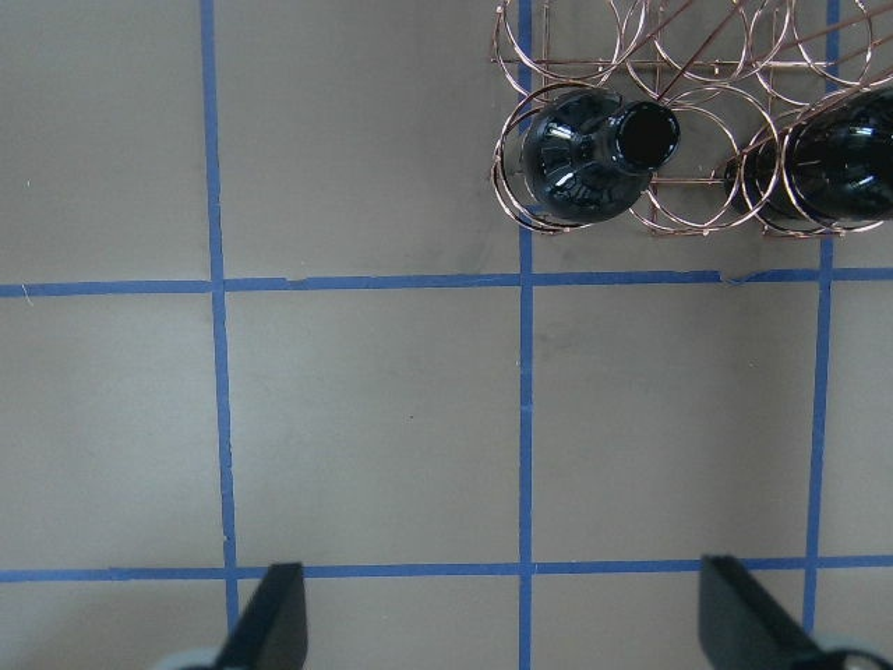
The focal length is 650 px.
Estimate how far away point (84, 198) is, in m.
0.508
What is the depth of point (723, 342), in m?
0.519
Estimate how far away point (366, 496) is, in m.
0.533
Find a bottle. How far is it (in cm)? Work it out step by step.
Pixel: (568, 177)
Endpoints: (577, 221), (614, 92)
Apparent size = √((614 − 577)² + (221 − 92)²) = 134 px
True size ≈ 6.9 cm
Depth = focal length × true size / apparent size = 650 × 6.9 / 134 = 33.5 cm
